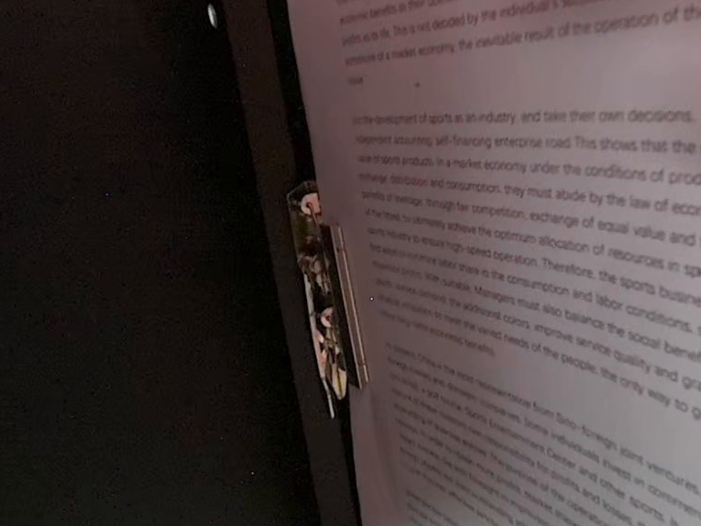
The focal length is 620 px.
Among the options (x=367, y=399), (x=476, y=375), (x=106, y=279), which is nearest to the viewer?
(x=106, y=279)

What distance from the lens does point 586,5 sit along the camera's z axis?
14.0cm

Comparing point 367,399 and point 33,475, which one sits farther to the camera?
point 367,399

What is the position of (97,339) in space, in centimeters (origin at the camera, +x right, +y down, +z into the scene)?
(-6.7, 1.9, 17.9)

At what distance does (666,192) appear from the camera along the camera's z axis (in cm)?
13.6

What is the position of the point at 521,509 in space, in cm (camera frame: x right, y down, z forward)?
(6.1, 8.1, 21.2)

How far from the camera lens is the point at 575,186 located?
0.156 m

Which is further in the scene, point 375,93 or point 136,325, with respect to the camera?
point 375,93

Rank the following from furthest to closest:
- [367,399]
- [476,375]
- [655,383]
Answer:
[367,399], [476,375], [655,383]

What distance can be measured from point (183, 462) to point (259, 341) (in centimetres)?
6.1

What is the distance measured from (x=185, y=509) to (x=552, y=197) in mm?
150

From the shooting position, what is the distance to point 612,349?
0.530ft

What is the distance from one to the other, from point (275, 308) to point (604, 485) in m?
0.152

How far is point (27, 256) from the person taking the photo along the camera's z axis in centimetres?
16.0

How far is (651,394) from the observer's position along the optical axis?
155 millimetres

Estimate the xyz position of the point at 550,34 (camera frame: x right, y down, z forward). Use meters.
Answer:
(0.051, -0.055, 0.150)

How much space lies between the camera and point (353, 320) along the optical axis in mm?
272

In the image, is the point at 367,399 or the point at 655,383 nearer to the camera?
the point at 655,383

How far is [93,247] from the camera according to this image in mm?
179

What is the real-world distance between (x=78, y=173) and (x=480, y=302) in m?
0.123

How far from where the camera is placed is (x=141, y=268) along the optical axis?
197 millimetres

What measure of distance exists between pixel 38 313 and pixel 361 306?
132 millimetres

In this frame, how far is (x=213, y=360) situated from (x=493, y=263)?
0.349 ft
